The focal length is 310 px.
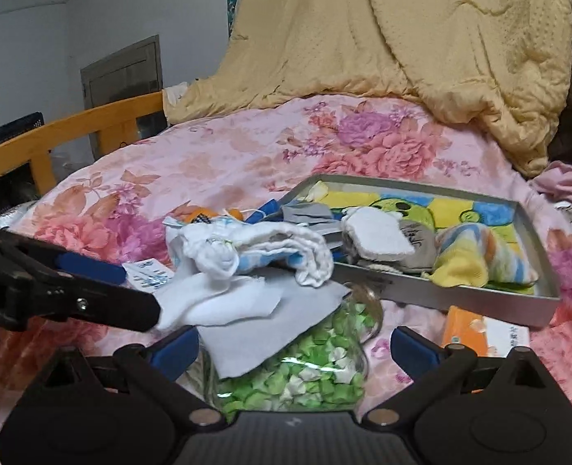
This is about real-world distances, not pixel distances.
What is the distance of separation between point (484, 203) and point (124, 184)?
1.846 feet

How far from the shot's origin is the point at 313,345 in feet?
0.634

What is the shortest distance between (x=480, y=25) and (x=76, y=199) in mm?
1093

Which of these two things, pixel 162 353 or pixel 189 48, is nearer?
pixel 162 353

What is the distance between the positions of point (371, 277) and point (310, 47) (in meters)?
0.779

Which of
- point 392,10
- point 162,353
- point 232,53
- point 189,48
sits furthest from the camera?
point 189,48

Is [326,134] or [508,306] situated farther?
[326,134]

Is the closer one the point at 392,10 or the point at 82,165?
the point at 392,10

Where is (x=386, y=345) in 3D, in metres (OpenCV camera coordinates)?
(0.085, 0.095, 0.236)

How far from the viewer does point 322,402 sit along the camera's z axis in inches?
6.79

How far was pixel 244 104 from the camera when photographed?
0.794 metres

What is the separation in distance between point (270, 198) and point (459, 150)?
41.7 cm

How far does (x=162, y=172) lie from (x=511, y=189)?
614 mm

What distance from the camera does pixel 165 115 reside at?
0.751 m

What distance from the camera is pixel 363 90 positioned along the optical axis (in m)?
0.697

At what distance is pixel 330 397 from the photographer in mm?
170

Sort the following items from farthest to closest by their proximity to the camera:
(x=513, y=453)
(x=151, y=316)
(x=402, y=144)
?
(x=402, y=144) → (x=151, y=316) → (x=513, y=453)

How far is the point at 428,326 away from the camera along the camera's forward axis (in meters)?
0.242

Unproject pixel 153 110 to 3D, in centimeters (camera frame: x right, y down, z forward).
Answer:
(-36.8, -34.5, 74.6)

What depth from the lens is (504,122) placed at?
49.4 centimetres

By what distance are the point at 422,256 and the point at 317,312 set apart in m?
0.161

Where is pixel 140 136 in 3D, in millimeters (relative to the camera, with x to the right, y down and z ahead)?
(-396, -266, 732)

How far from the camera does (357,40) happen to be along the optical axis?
75.2 centimetres
